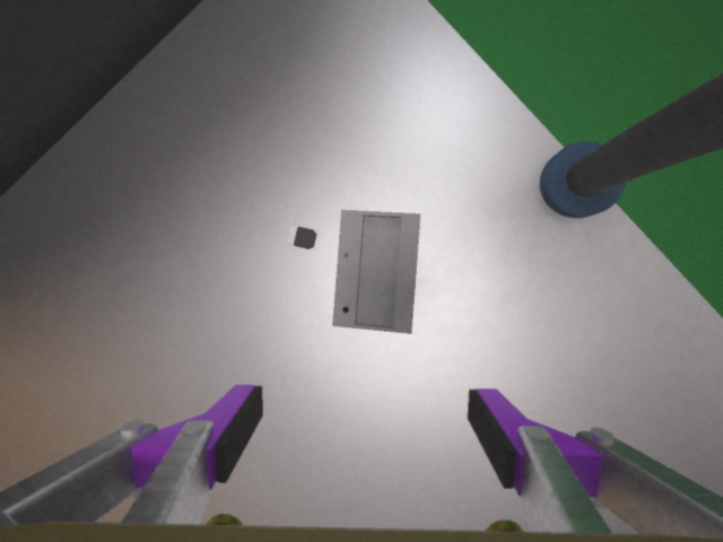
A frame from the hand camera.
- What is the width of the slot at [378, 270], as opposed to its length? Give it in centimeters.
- 4.5 centimetres
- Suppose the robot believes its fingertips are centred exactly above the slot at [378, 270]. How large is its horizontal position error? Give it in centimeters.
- 5.2 centimetres
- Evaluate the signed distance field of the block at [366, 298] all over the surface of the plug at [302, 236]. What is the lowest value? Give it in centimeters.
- 4.4 centimetres
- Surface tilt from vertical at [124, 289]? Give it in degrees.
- 90 degrees
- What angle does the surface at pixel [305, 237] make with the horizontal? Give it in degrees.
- 1 degree
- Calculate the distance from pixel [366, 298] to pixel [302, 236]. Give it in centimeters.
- 13.1 centimetres
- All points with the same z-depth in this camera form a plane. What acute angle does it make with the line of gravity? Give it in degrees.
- 82 degrees
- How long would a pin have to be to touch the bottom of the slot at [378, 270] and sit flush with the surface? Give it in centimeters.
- 0.9 centimetres
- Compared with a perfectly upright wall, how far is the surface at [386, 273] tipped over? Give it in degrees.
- 90 degrees
